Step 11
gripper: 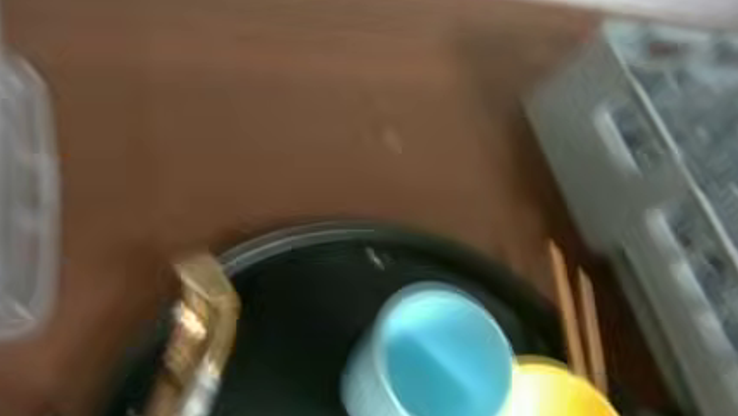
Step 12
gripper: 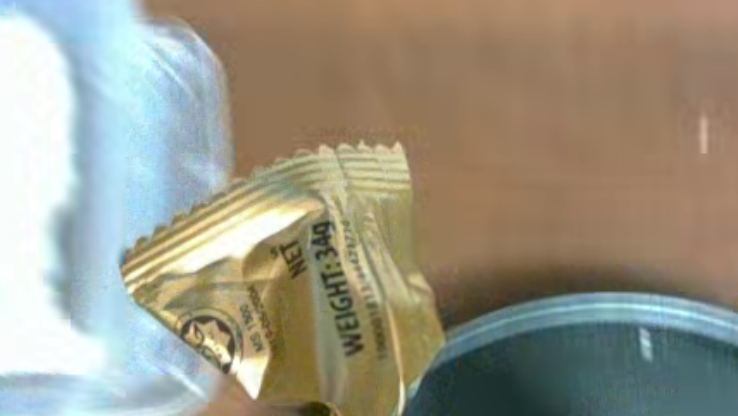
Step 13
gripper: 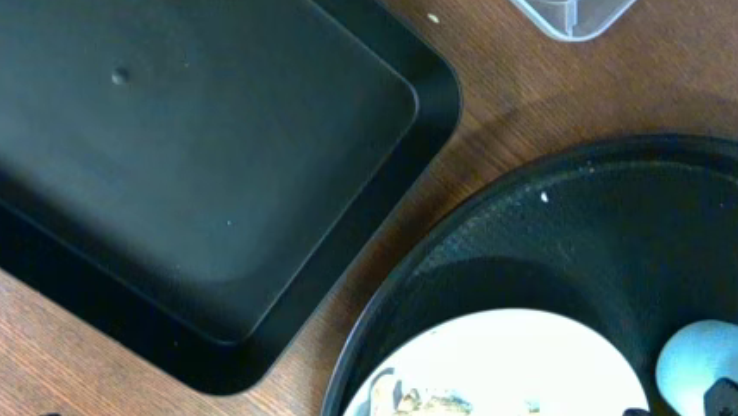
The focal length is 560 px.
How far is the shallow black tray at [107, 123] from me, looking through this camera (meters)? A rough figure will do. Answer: roughly 0.27 m
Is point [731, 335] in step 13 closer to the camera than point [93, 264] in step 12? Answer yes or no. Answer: no
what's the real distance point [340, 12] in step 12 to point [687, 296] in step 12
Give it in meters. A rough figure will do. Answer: roughly 0.24 m
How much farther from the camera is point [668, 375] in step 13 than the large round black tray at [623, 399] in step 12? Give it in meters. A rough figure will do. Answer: 0.05 m
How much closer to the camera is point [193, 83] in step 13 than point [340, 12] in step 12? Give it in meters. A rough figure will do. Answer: 0.05 m
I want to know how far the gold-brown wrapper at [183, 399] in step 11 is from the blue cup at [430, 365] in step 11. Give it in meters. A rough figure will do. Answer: roughly 0.14 m
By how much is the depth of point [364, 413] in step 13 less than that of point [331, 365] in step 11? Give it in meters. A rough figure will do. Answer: 0.05 m
